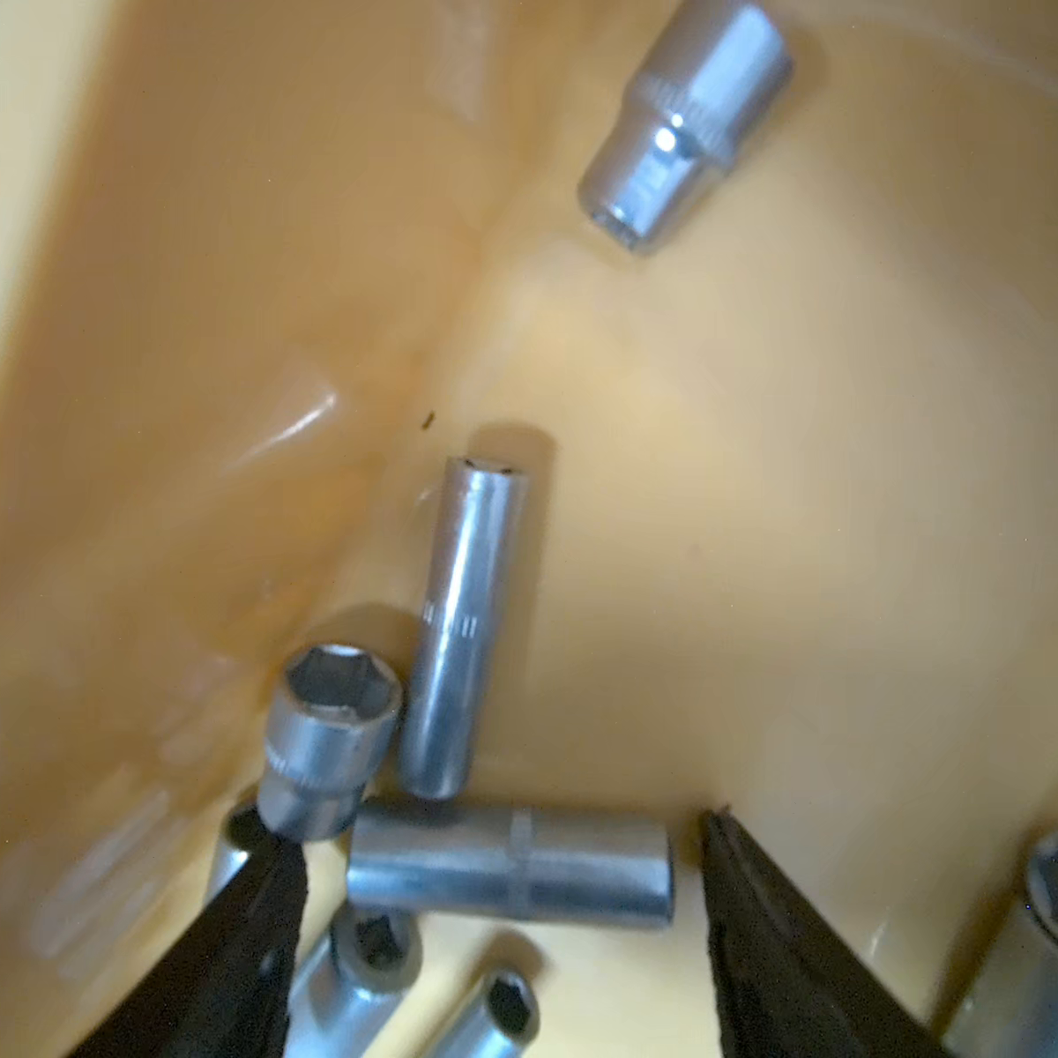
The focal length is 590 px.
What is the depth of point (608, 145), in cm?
7.3
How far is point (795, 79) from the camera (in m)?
0.075
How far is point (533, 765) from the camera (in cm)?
9.6
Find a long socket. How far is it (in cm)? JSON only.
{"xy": [510, 865], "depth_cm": 8.8}
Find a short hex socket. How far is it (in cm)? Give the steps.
Location: (331, 742)
Edge pixels: (266, 727), (384, 760)
Size in pixels = sqrt((384 - 266)**2 + (760 - 727)**2) = 123 px
Actual size ~ 1.7 cm
Distance = focal length * actual size / size in pixels = 590 * 1.7 / 123 = 8.2 cm
